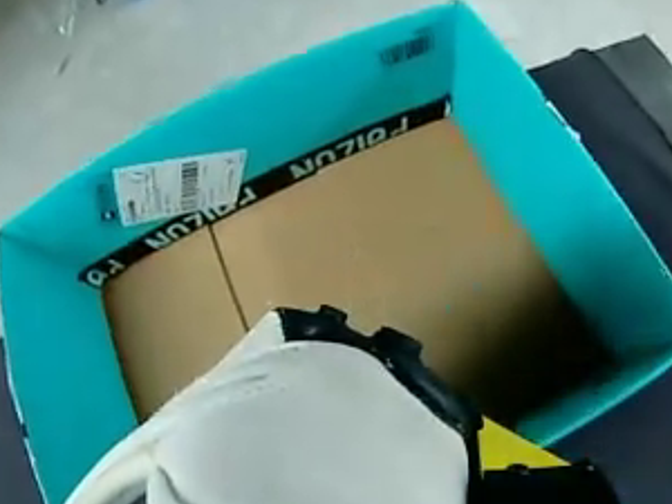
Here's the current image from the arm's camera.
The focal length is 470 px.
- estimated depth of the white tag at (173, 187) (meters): 0.365
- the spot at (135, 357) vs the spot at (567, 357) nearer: spot at (567, 357)
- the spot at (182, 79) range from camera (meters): 1.619
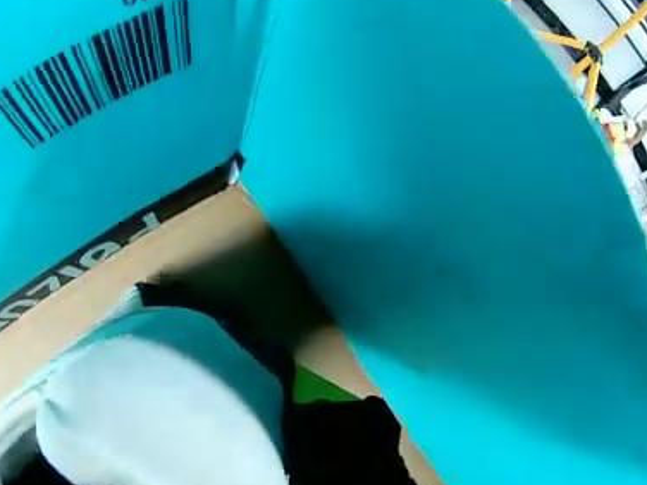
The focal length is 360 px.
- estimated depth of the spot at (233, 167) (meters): 0.152
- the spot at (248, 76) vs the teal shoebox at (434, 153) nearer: teal shoebox at (434, 153)
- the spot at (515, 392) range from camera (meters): 0.081
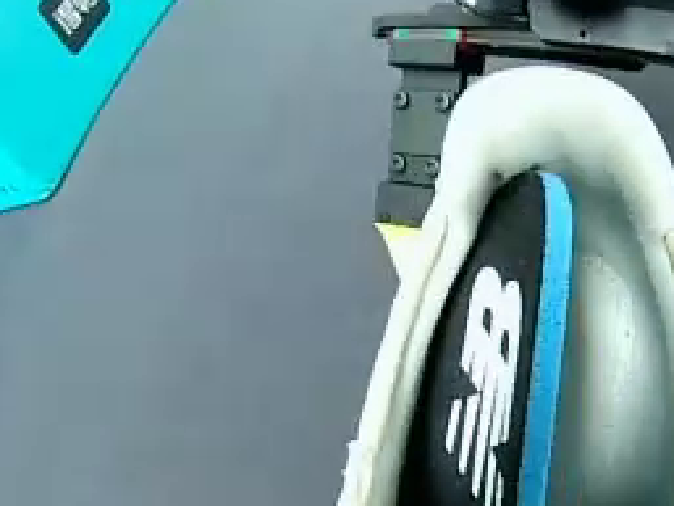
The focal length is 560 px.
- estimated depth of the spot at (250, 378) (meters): 0.235
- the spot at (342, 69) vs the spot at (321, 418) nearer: spot at (321, 418)
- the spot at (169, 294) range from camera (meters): 0.278
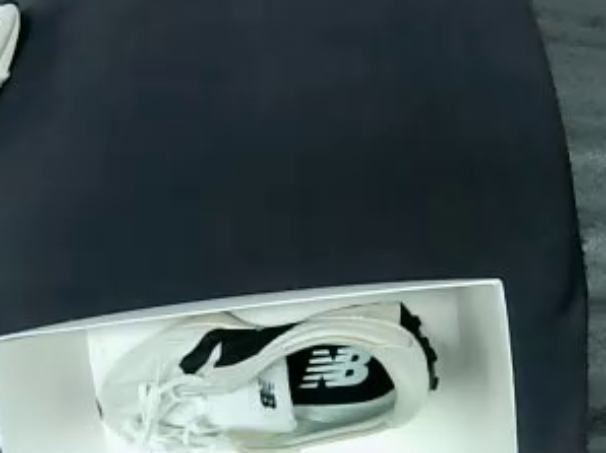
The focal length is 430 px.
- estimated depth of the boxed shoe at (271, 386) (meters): 0.278
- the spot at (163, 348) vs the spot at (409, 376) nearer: spot at (409, 376)
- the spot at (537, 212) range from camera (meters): 0.327
